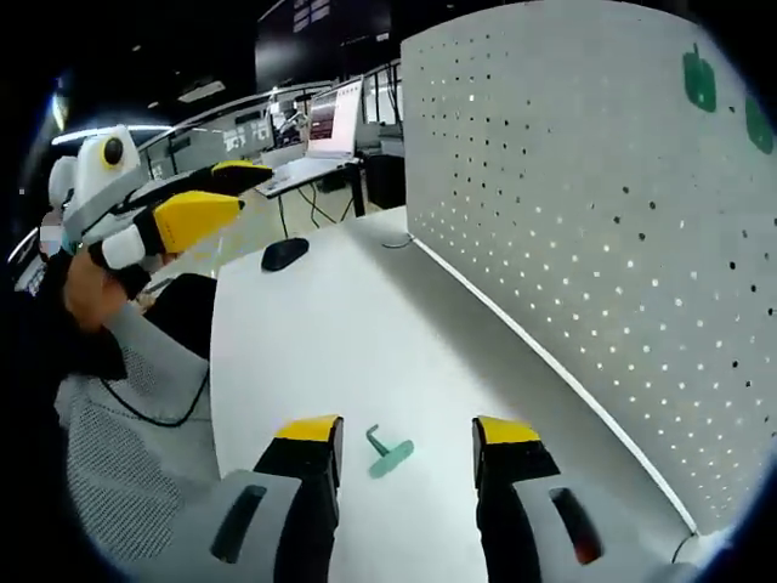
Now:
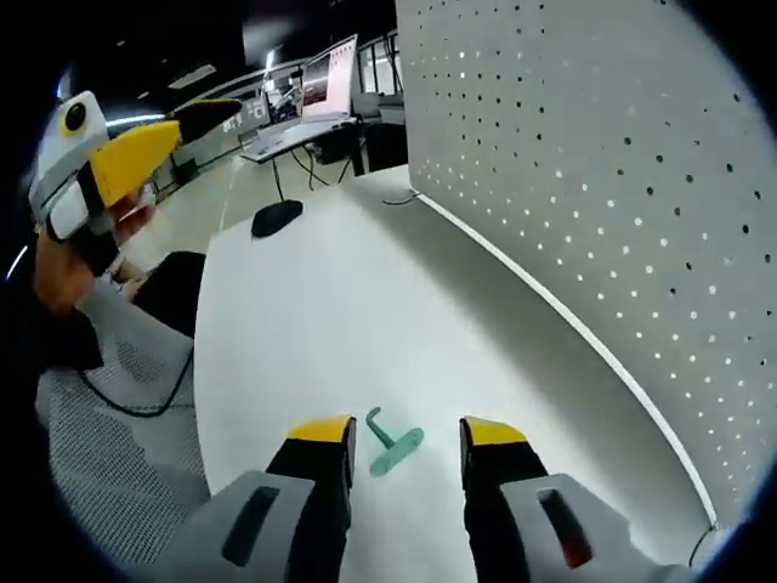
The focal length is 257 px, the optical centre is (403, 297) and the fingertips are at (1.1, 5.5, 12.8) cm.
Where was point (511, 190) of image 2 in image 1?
[495, 243]
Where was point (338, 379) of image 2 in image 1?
[342, 400]
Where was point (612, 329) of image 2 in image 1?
[592, 377]
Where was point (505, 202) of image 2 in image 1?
[488, 254]
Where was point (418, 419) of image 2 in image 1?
[409, 433]
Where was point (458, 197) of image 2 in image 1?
[449, 245]
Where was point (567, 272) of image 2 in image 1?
[552, 325]
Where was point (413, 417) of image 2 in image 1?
[405, 432]
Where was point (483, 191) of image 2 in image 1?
[471, 242]
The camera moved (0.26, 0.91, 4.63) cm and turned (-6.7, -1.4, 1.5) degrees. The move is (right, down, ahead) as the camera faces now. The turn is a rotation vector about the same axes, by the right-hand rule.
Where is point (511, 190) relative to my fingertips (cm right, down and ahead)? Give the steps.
Match in image 1: (495, 243)
Lens distortion: too large to triangulate
Depth ≈ 22.6 cm
Right of the camera ≈ 10.8 cm
Down from the camera ≈ -10.8 cm
Offset = (right, down, depth) - fingertips = (10.8, -10.8, 22.6) - (1.1, 5.5, 12.8) = (9.7, -16.3, 9.8) cm
Between the fingers? no
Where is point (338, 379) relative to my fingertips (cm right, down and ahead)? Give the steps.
Match in image 1: (342, 400)
Lens distortion: too large to triangulate
Depth ≈ 20.0 cm
Right of the camera ≈ -5.4 cm
Down from the camera ≈ 6.8 cm
Offset = (right, down, depth) - fingertips = (-5.4, 6.8, 20.0) - (1.1, 5.5, 12.8) = (-6.5, 1.3, 7.2) cm
Between the fingers? no
